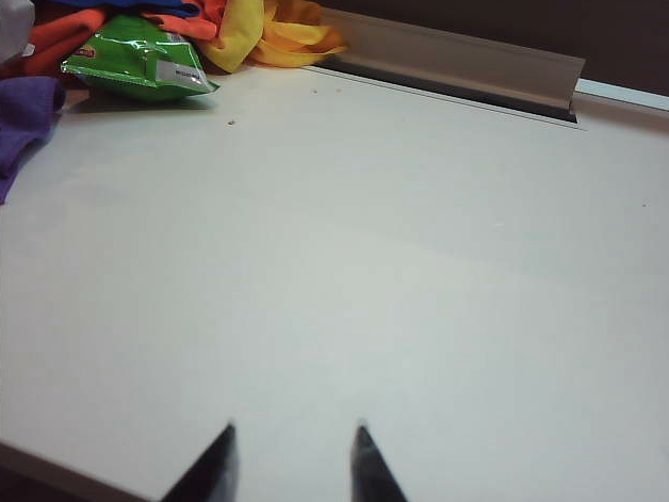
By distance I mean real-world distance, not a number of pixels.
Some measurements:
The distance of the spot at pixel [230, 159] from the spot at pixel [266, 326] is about 205mm.
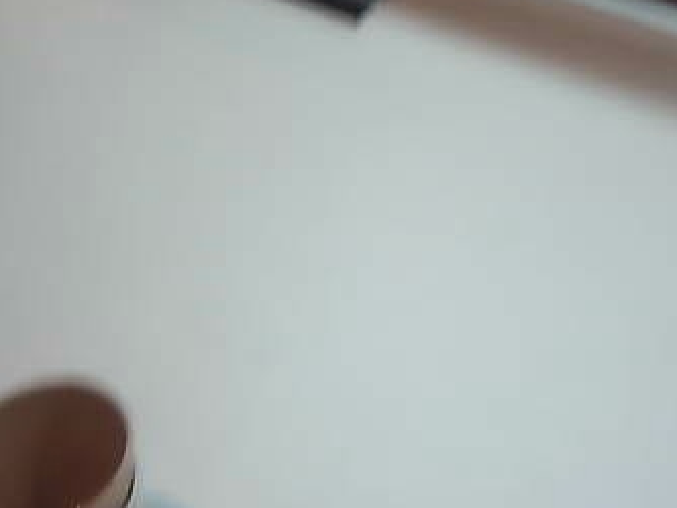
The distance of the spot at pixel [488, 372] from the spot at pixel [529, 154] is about 209mm.
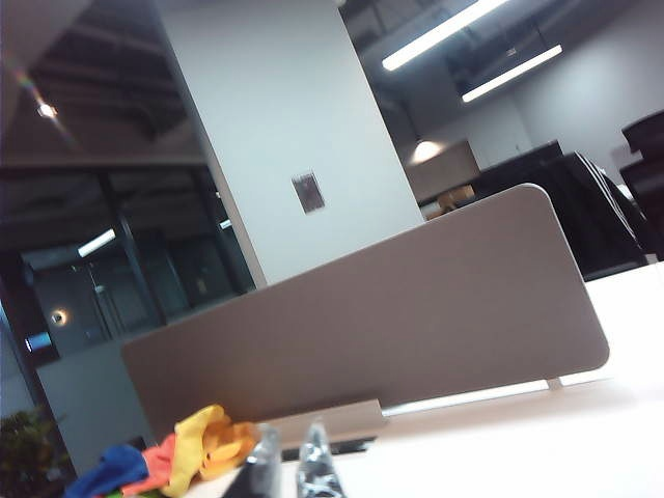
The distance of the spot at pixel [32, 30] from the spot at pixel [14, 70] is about 367mm.
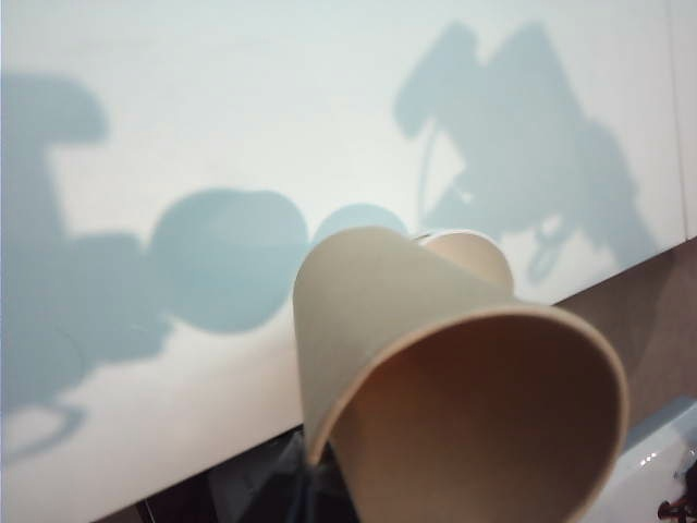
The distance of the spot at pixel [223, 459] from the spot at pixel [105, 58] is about 226mm.
